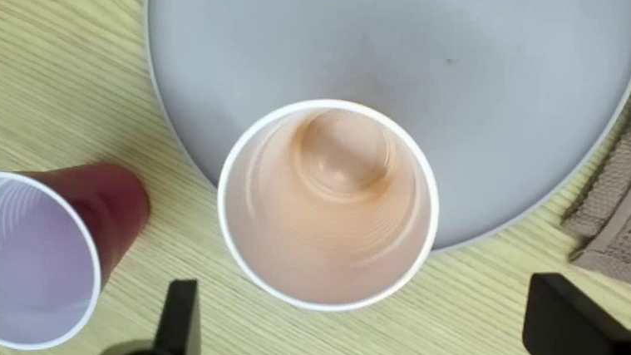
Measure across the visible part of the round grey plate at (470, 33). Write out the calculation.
Physical span: about 25.7 cm
Edge pixels: (159, 94), (627, 94)
Span in pixels = 627 - 159 = 468 px
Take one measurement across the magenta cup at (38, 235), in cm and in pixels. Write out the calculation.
Physical span: about 8.8 cm
Edge pixels: (33, 172), (47, 347)
Span in pixels = sqrt((47 - 33)^2 + (347 - 172)^2) = 176 px
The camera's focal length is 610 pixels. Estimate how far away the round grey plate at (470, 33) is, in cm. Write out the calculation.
Depth = focal length * physical span / span in pixels = 610 * 25.7 / 468 = 33.5 cm
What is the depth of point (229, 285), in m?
0.408
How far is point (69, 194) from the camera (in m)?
0.292
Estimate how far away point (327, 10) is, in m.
0.339
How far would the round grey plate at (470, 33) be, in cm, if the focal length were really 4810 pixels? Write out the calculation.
Depth = focal length * physical span / span in pixels = 4810 * 25.7 / 468 = 264.1 cm
